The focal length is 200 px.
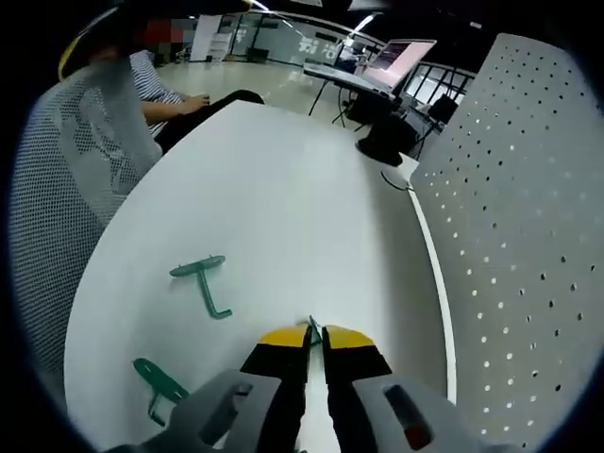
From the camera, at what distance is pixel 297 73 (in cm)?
427.4

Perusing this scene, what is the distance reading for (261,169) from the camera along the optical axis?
0.232 metres

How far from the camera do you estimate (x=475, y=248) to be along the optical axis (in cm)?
16.4

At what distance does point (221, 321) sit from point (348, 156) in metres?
0.313

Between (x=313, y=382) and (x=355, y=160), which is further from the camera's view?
(x=355, y=160)

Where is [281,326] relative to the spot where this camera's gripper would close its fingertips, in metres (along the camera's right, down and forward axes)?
(-0.034, 0.014, 0.005)

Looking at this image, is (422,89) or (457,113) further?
(422,89)

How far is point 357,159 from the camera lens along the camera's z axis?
329mm

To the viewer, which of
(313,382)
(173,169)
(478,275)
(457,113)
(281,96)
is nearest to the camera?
(313,382)

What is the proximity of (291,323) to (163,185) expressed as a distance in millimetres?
192

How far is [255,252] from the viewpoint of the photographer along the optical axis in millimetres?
163

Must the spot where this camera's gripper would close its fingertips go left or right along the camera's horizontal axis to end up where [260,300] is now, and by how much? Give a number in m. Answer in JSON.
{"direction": "left", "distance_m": 0.051}

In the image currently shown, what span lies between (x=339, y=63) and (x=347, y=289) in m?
4.691

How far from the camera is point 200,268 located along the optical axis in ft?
0.403

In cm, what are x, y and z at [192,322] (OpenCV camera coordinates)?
(-8.4, 6.4, 11.1)

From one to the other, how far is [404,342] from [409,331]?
1.3 centimetres

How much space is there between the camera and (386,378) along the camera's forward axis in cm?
5.2

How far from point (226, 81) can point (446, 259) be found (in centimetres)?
439.1

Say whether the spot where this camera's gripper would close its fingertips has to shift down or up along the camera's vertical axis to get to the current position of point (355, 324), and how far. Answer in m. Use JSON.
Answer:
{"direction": "down", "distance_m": 0.022}

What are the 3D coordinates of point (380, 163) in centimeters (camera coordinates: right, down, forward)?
(13.0, -13.1, 35.4)

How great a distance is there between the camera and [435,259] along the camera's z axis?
0.763 feet

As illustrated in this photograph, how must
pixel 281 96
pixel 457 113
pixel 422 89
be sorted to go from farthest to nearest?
pixel 422 89 > pixel 281 96 > pixel 457 113

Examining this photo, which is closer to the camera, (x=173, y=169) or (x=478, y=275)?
(x=478, y=275)

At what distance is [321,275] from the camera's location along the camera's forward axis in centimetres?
17.0

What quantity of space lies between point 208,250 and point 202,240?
12 millimetres

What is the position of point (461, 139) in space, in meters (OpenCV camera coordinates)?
(0.211, -0.131, 0.202)

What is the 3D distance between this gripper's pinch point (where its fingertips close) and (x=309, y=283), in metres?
0.039
